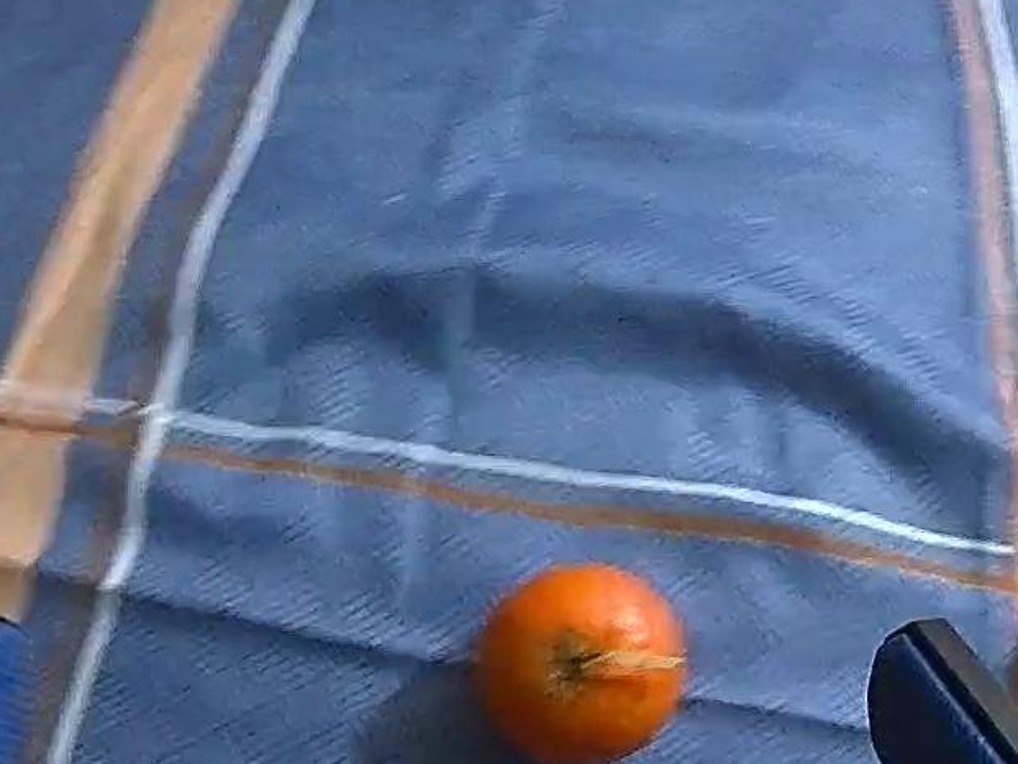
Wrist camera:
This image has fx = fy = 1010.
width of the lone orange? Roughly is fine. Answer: Approximately 4 cm
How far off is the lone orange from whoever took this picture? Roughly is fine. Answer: Approximately 16 cm
